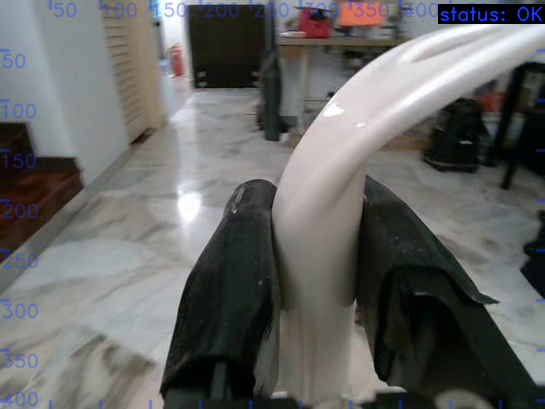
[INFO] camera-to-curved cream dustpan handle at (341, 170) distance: 6.2 centimeters
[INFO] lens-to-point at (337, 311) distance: 8.1 centimeters
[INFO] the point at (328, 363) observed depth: 9.0 centimeters
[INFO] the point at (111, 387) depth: 90.7 centimeters
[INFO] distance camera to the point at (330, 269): 7.2 centimeters
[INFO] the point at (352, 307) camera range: 8.5 centimeters
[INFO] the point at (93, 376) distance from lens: 93.3 centimeters
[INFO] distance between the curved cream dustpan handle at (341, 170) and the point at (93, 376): 111.5 centimeters
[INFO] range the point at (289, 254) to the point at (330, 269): 1.0 centimeters
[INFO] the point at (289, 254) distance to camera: 7.0 centimeters
